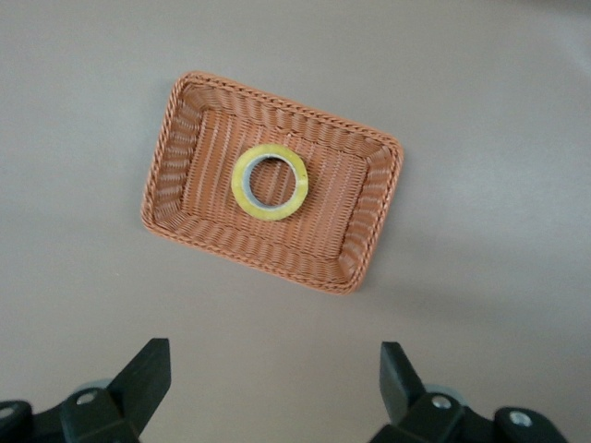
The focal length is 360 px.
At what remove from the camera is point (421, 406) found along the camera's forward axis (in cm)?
10.3

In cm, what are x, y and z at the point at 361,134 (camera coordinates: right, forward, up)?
(8.9, 50.6, 12.9)

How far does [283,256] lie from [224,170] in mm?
167

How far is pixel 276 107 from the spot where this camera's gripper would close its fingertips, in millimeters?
414

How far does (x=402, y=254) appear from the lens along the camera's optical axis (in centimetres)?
58.5

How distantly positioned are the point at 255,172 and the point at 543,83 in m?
0.468

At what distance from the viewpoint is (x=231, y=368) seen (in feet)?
2.021

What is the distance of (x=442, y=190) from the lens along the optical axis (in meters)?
0.572

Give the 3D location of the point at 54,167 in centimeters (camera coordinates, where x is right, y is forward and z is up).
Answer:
(-40.1, 58.2, 9.5)

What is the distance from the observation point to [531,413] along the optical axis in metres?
0.096

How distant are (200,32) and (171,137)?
0.176m

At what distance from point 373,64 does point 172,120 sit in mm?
316

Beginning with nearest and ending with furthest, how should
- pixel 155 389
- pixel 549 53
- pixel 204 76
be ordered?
pixel 155 389
pixel 204 76
pixel 549 53

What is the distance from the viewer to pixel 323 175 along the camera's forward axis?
0.570 meters

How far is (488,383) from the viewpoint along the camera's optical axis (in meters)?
0.607

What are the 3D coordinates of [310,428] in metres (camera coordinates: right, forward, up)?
(0.022, 0.625, -0.358)

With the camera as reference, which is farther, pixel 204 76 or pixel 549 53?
pixel 549 53

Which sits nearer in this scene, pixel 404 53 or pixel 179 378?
pixel 404 53

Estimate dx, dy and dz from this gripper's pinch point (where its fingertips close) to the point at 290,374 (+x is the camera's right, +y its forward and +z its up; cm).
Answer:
(-0.3, 45.0, -19.4)

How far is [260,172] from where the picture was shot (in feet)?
1.881

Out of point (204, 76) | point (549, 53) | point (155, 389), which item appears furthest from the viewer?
point (549, 53)

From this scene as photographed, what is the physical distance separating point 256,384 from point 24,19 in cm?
69.6

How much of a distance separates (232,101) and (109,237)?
306mm

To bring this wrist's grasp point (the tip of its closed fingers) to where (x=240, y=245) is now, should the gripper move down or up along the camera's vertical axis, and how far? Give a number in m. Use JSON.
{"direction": "up", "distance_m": 0.030}

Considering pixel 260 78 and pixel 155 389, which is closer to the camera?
pixel 155 389

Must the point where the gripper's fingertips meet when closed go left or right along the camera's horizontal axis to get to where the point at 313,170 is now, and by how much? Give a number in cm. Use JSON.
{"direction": "right", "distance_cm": 3.4}

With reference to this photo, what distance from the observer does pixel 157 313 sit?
0.608 metres
